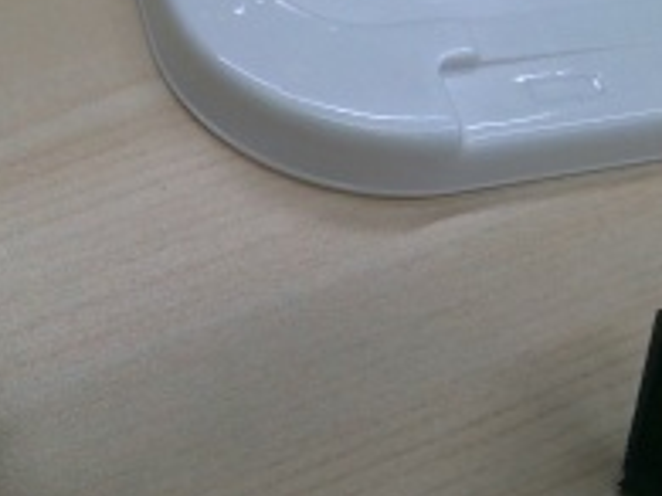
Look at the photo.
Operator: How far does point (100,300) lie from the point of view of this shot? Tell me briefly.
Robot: Close to 105mm.
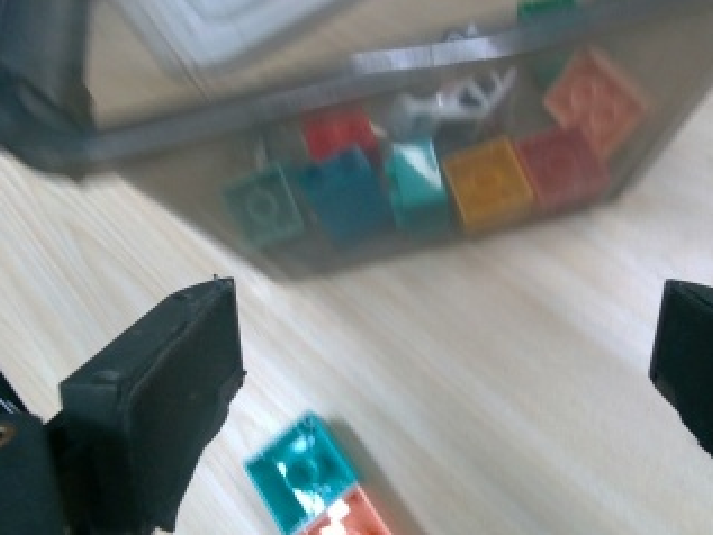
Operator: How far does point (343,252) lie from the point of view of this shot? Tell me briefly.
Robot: Close to 212mm.
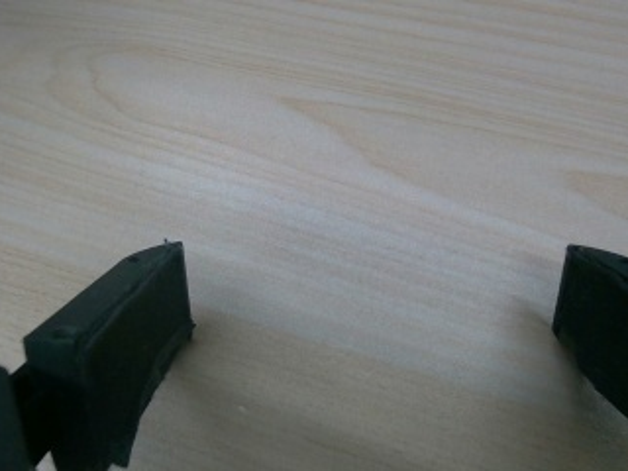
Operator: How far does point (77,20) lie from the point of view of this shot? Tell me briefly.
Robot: Close to 160mm.
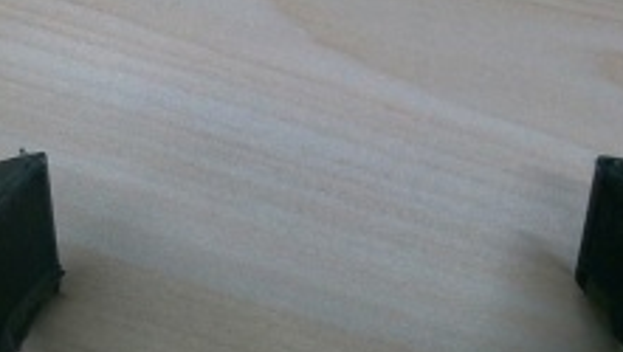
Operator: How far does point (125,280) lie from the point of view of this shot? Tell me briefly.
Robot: Close to 99mm.
